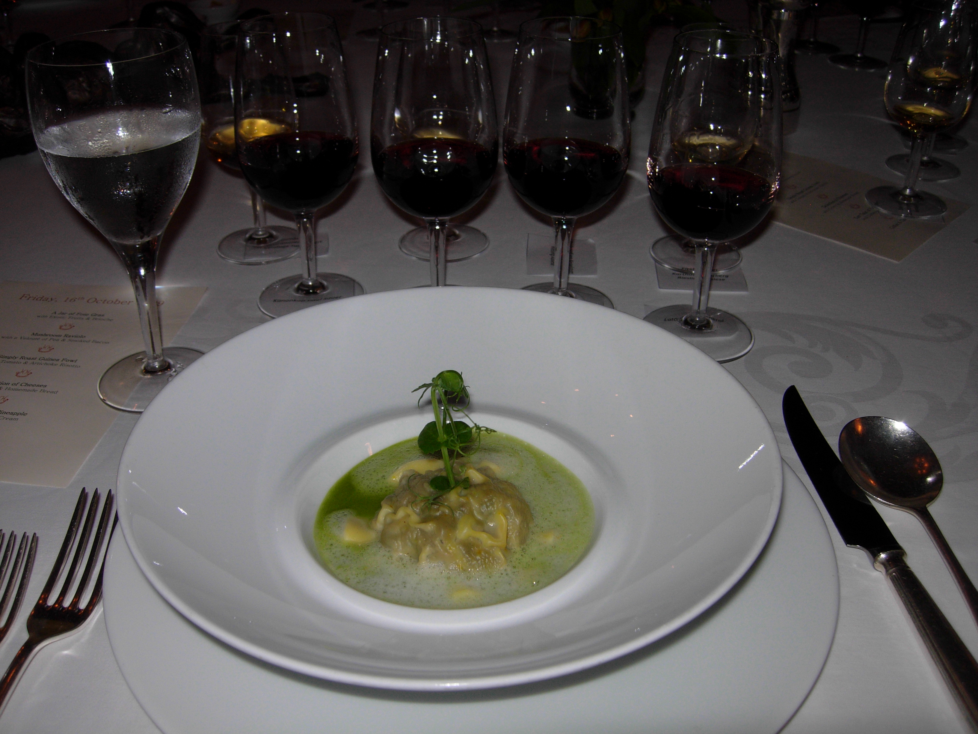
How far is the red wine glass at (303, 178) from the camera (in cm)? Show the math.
Edges: (280, 13), (323, 302)
Physical span ≈ 16.0 cm
Apparent span = sqrt((323 - 280)^2 + (302 - 13)^2) = 292 px
Focal length ≈ 1020 px
Distance from the camera = focal length * physical span / apparent span = 1020 * 16.0 / 292 = 55.9 cm
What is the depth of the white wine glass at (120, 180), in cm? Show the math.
Edges: (111, 28), (142, 411)
Physical span ≈ 18.0 cm
Apparent span = sqrt((142 - 111)^2 + (411 - 28)^2) = 384 px
Distance from the camera = focal length * physical span / apparent span = 1020 * 18.0 / 384 = 47.8 cm
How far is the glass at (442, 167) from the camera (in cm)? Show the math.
Edges: (434, 16), (434, 286)
Physical span ≈ 14.5 cm
Apparent span = 286 - 16 = 270 px
Distance from the camera = focal length * physical span / apparent span = 1020 * 14.5 / 270 = 54.8 cm
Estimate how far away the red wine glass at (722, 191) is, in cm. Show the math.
Edges: (737, 30), (684, 339)
Physical span ≈ 16.0 cm
Apparent span = sqrt((737 - 684)^2 + (339 - 30)^2) = 314 px
Distance from the camera = focal length * physical span / apparent span = 1020 * 16.0 / 314 = 52.0 cm
